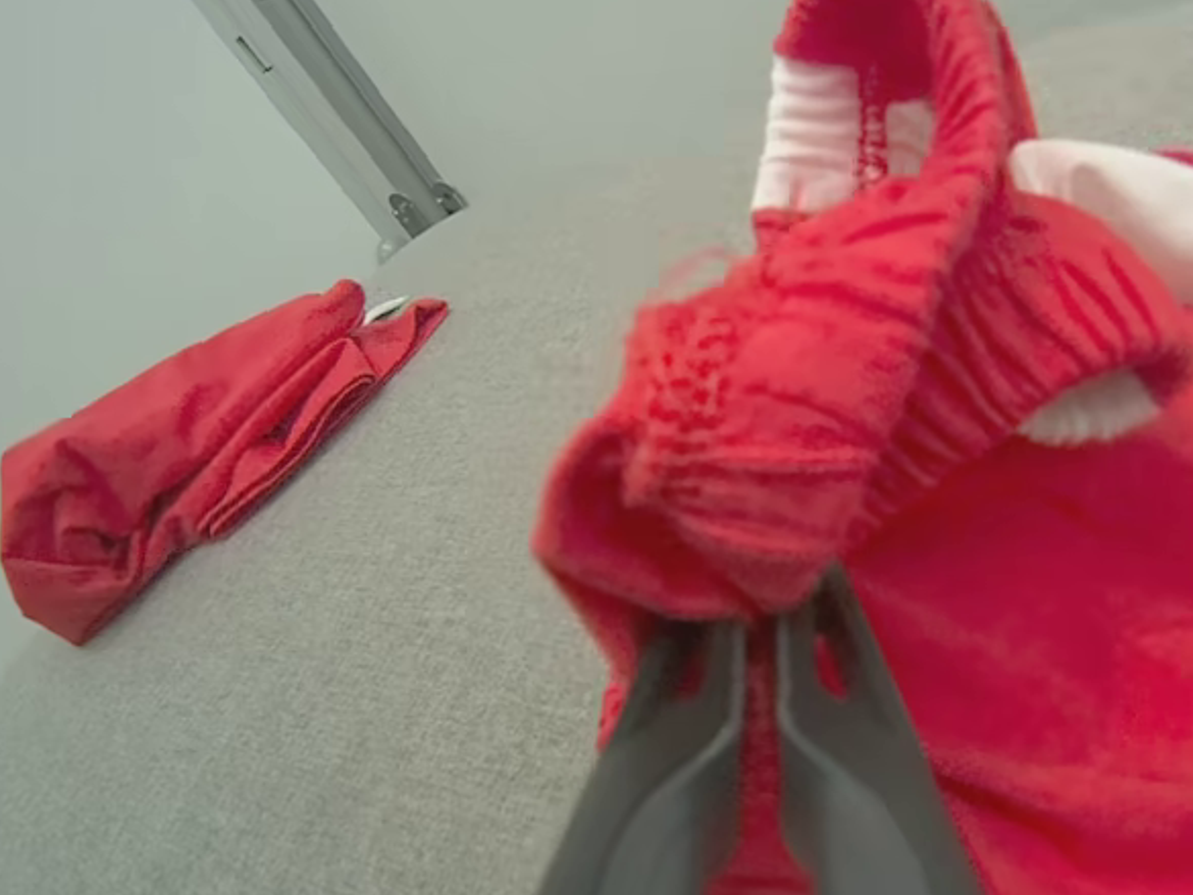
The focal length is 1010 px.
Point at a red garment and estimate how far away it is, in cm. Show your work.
Pixel: (166, 461)
Endpoints: (7, 575), (363, 302)
Span in the image = √((363 - 7)² + (575 - 302)²) = 449 px
Real span ≈ 17.6 cm
Depth = focal length · real span / span in the image = 1010 · 17.6 / 449 = 39.6 cm
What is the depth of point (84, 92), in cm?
80.5
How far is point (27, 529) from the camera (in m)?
0.378
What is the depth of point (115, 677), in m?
0.383
